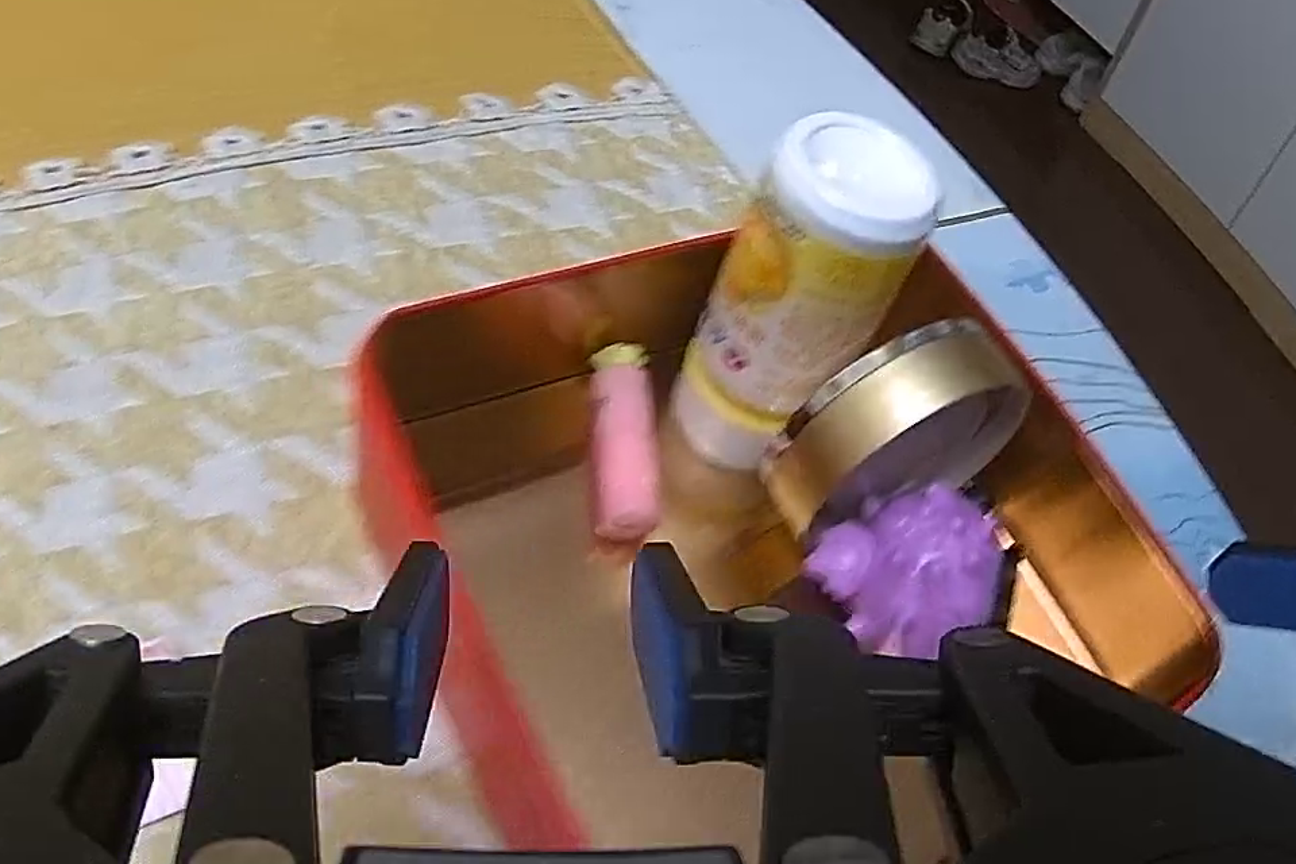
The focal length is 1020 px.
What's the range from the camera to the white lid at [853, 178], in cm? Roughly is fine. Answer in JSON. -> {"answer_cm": 24}
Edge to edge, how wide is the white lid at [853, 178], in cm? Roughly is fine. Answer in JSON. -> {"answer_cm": 4}
